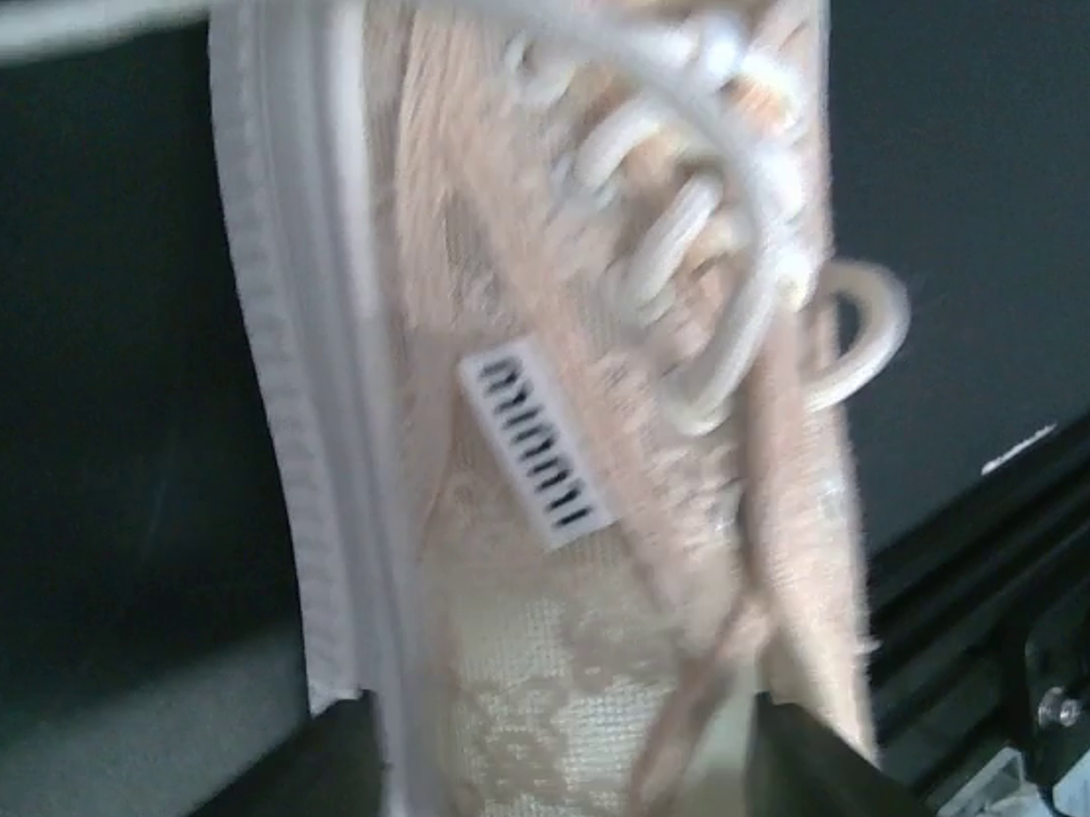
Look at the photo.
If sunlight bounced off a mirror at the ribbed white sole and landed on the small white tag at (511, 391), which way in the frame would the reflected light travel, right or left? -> right
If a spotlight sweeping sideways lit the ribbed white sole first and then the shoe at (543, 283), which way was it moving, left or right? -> right
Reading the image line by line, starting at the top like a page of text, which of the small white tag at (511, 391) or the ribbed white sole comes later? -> the small white tag
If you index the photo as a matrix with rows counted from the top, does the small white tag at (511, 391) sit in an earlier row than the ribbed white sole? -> no
